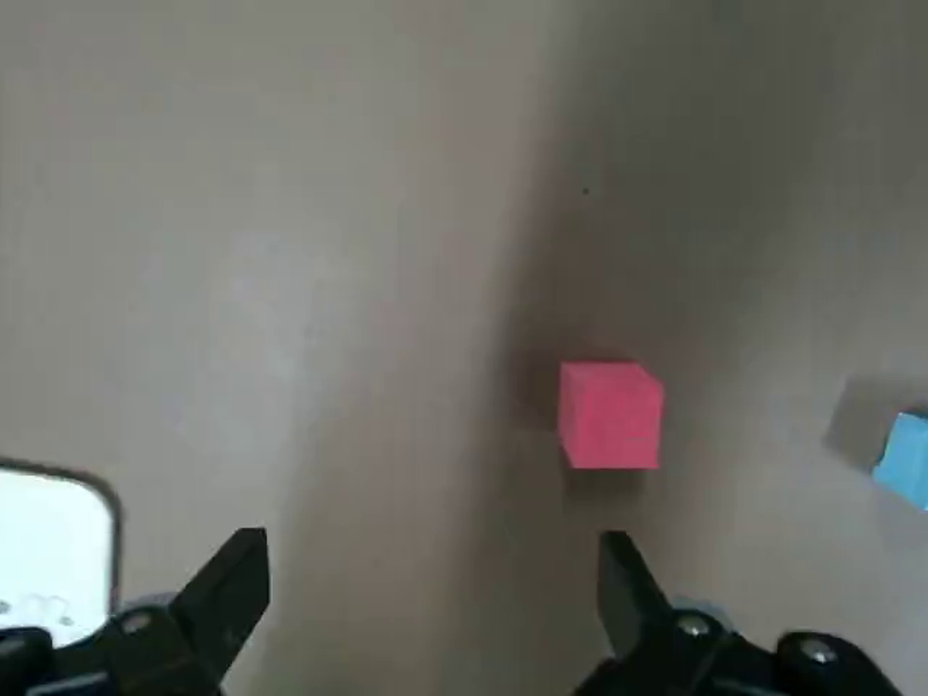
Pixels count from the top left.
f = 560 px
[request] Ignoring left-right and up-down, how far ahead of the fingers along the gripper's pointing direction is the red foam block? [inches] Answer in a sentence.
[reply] That'd be 8.8 inches.
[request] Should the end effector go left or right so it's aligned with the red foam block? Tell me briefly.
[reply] From what I can see, right.
